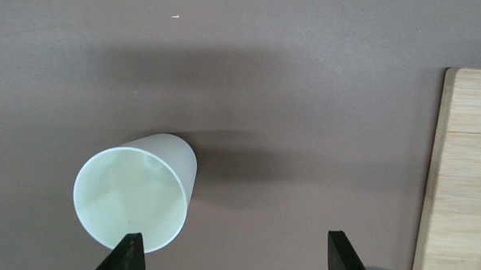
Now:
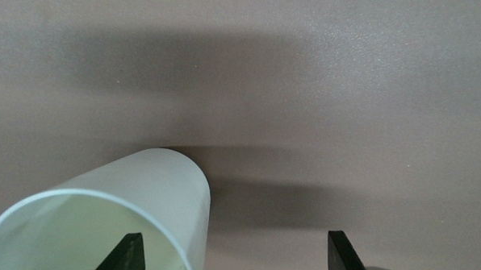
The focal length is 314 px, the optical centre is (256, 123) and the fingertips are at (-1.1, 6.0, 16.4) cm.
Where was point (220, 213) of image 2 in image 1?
[204, 175]
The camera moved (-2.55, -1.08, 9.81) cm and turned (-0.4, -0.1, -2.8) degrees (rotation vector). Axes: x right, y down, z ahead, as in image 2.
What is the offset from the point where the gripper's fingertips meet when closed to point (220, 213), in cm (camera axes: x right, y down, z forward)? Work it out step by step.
In image 1: (204, 175)
Lens distortion: small
Without the rotation = (204, 175) rotated by (0.4, 0.1, 2.8) degrees = (202, 170)
Parallax in y = 170 - 213 = -43 px
Pixels from centre = 170 - 123 = 47 px
Depth = (focal length * move down - pixels from centre * move ahead) / parallax = (314 * (-1.08) - 47 * 9.81) / (-43) = (-339.12 - 461.07) / (-43) = -800.19 / (-43) = 18.6 cm
Right of the camera = (x - centre x) * depth / focal length = (220 - 256) * 18.6 / 314 = -2.1 cm
Down from the camera = (y - centre y) * depth / focal length = (213 - 123) * 18.6 / 314 = 5.3 cm
From the fingertips = (right, down, depth) - fingertips = (-2.1, 5.3, 18.6) - (-1.1, 6.0, 16.4) = (-1.0, -0.7, 2.2) cm
Would closing now pinch that exact spot? no
